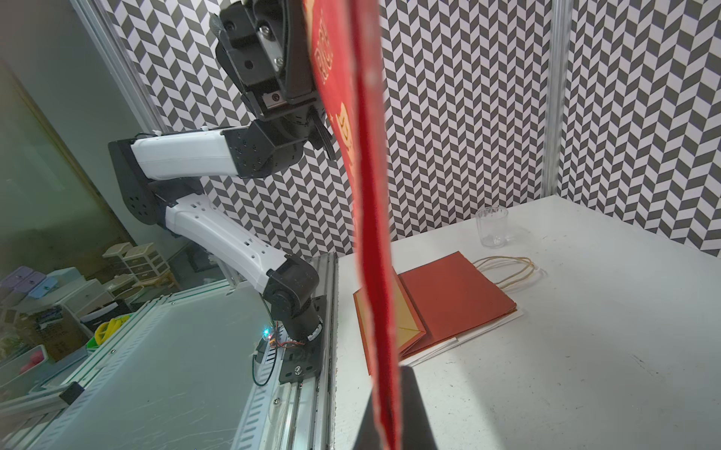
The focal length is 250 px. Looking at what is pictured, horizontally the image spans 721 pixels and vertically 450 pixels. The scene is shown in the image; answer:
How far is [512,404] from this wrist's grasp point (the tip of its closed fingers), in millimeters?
310

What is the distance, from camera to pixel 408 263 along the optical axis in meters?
0.622

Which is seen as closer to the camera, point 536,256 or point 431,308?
point 431,308

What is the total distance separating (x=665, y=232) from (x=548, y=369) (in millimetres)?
431

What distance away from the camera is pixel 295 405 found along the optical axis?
0.372m

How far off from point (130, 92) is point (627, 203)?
3.670 feet

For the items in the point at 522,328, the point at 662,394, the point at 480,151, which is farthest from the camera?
the point at 480,151

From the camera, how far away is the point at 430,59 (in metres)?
0.637

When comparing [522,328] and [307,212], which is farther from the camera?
[307,212]

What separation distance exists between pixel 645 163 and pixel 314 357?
0.747 metres

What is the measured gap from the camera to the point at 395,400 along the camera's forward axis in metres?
0.064

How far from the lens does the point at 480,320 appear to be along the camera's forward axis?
0.424 metres

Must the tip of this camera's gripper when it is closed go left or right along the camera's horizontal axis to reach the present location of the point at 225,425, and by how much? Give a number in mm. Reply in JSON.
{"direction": "left", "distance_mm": 226}

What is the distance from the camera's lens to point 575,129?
2.168ft

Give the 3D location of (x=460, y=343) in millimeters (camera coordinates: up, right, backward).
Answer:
(-161, 133, -398)

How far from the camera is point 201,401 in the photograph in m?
0.410

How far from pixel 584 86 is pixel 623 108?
112mm

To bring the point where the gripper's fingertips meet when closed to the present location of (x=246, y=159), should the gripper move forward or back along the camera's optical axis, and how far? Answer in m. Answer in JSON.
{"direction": "forward", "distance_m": 0.222}

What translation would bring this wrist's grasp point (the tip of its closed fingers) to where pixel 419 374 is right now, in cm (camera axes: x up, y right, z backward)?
(-14.1, 5.8, -27.5)

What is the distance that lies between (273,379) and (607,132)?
84.9 cm

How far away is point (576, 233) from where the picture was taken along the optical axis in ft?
1.938

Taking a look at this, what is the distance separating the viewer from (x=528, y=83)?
2.275 ft

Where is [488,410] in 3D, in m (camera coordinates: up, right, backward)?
(-0.204, 0.138, -0.313)

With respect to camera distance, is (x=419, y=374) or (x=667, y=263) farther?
(x=667, y=263)

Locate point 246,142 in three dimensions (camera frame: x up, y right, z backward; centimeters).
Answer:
(10.6, -16.0, -30.8)

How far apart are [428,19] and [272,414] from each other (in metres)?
0.813

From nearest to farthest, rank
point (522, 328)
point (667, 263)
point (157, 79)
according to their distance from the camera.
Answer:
point (522, 328) → point (667, 263) → point (157, 79)
